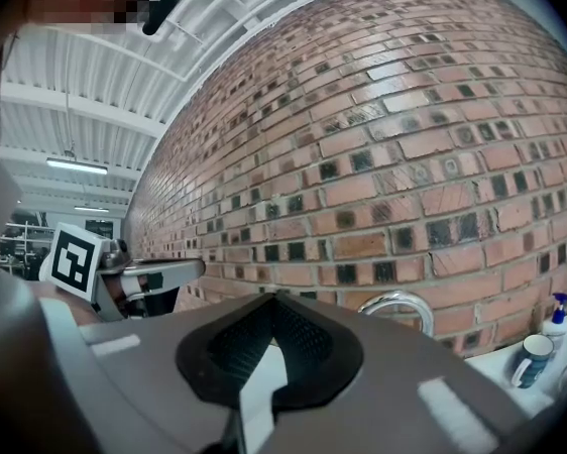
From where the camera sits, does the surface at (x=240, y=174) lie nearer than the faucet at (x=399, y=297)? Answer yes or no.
No.

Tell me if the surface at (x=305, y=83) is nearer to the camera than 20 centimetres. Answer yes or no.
No.

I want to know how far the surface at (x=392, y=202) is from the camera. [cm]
27.3 centimetres.

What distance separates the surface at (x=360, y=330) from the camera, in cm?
6.1 centimetres.

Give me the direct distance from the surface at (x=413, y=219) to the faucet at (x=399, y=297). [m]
0.155 metres.

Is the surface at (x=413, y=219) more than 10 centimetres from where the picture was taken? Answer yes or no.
Yes.

